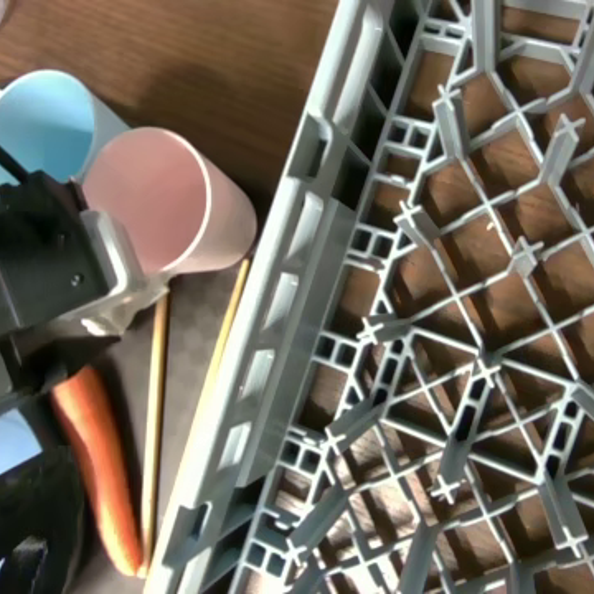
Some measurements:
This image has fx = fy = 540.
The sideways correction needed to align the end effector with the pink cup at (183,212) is 0.10 meters to the left.
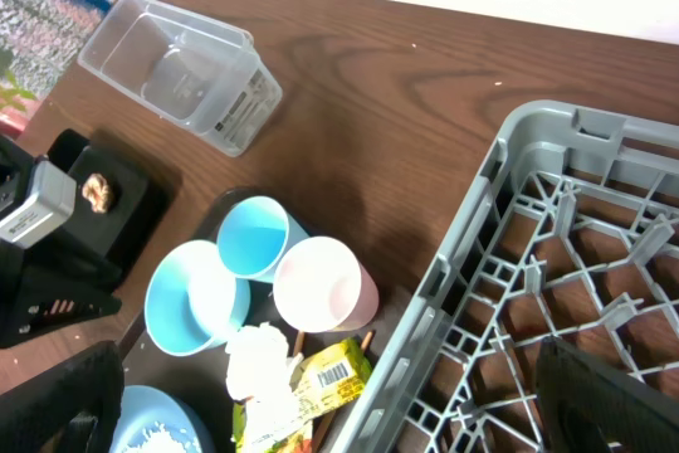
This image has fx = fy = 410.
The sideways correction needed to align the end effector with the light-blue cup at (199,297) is 0.15 meters to the left.
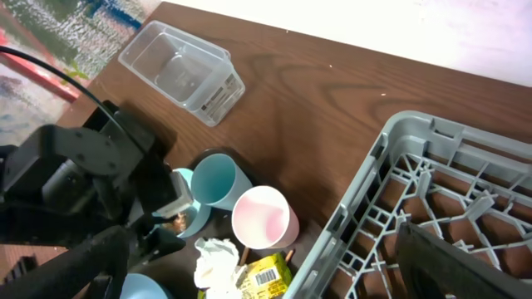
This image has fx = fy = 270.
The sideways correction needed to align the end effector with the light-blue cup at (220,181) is 0.07 meters to the left.
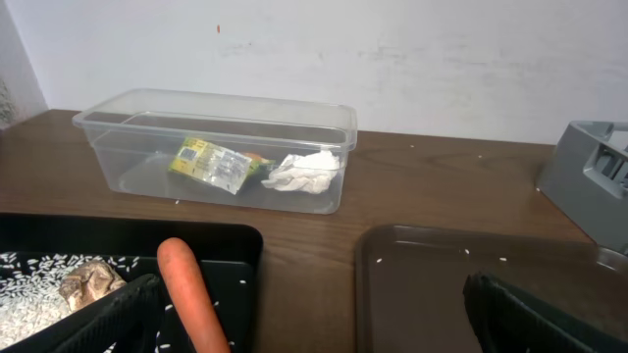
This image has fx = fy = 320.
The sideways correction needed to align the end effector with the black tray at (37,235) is 0.27 meters to the left.
